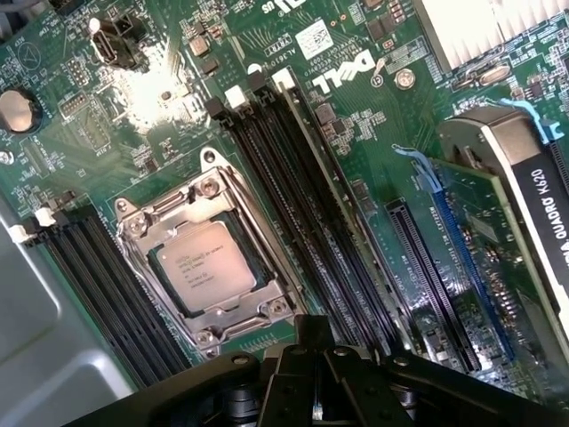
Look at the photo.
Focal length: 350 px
**Question:** Looking at this photo, what's the depth of the point at [187, 397]? Tell me briefly.
**Answer:** Estimated at 8.4 cm.

**Question:** Given the point at [230, 64] and the point at [148, 380], return the one farther from the camera. Tell me briefly.
**Answer:** The farther one is the point at [148, 380].

**Question:** For this image, determine the depth of the point at [33, 368]. Tell me briefly.
**Answer:** Approximately 17.3 cm.

**Question:** 7 cm — is the point at [196, 179] closer than that to the camera?
**Answer:** No.

**Question:** The point at [69, 111] is how far from the camera? Tell me briefly.
**Answer:** Its depth is about 17.5 cm.

